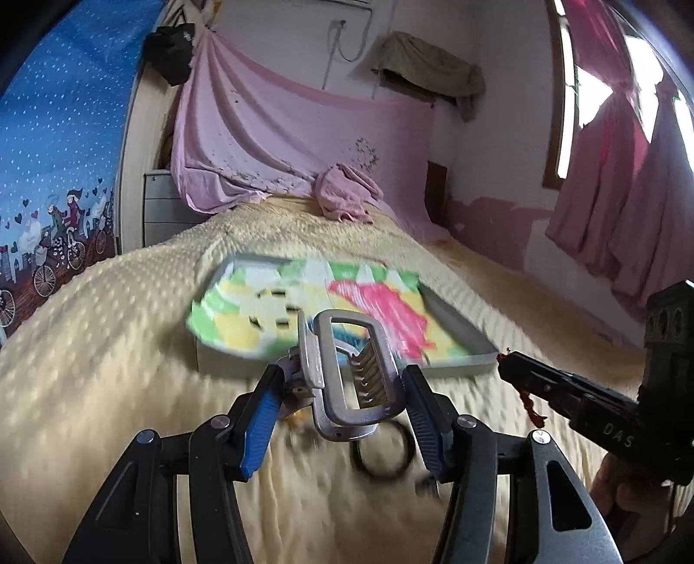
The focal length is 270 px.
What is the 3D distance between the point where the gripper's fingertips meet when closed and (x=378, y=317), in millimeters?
262

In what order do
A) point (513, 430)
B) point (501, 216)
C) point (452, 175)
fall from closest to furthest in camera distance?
point (513, 430)
point (501, 216)
point (452, 175)

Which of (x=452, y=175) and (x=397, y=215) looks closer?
(x=397, y=215)

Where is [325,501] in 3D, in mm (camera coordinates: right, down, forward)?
(-11, 125, 134)

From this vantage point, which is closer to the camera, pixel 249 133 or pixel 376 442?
pixel 376 442

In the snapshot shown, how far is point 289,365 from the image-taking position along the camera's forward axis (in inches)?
4.48

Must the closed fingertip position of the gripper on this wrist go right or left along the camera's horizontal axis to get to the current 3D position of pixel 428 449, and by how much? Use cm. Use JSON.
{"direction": "right", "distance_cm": 2.9}

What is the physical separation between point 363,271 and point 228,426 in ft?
1.345

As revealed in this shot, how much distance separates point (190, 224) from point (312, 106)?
1054 mm

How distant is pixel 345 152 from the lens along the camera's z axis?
4.961ft

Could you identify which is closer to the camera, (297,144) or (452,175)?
(297,144)

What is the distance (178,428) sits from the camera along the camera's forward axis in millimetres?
143

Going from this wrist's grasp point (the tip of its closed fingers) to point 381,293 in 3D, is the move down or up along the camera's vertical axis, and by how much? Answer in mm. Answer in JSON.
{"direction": "up", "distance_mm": 50}

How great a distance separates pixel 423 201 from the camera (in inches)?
67.82

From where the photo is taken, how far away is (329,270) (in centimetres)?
44.4

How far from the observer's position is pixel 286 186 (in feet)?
3.996

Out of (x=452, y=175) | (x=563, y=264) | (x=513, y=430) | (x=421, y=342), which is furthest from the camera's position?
(x=452, y=175)

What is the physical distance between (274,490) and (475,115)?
7.143ft

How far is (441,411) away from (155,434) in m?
0.097

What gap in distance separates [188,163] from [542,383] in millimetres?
1503

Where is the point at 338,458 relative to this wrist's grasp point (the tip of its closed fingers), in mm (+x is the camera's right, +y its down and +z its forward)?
(-2, 74, 34)

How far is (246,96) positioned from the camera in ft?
3.881

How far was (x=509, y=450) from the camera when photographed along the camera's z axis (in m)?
0.063

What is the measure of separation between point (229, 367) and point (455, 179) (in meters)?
2.008

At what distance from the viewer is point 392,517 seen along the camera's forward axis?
13.4cm

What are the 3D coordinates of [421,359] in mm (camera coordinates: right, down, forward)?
(95, 69, 307)

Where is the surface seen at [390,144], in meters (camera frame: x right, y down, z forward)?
(0.321, -1.070, 1.560)
